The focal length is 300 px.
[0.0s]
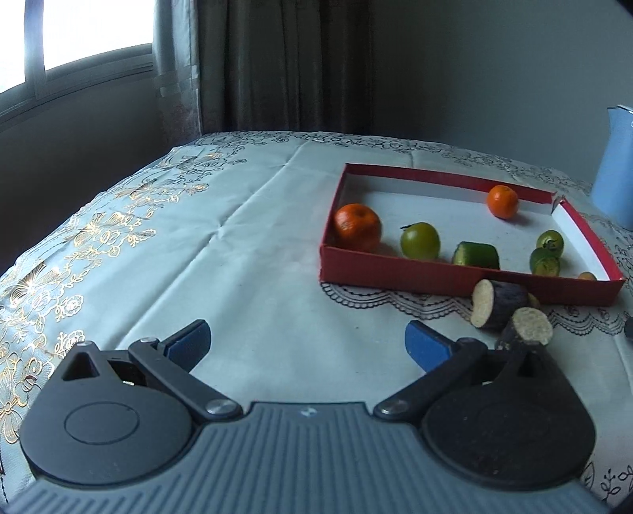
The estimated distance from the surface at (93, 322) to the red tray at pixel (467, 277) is 11.6 inches.
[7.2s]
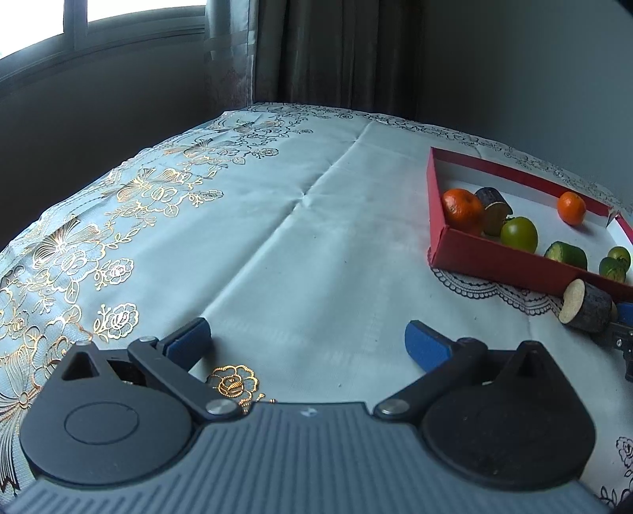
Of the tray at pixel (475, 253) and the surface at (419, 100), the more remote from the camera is the surface at (419, 100).
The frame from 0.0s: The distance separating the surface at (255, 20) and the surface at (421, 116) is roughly 30.8 inches.
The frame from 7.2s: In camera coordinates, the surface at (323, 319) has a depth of 6.4 inches.
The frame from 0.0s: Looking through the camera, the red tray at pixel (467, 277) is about 7.7 inches away.
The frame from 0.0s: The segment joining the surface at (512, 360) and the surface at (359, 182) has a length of 12.3 inches.
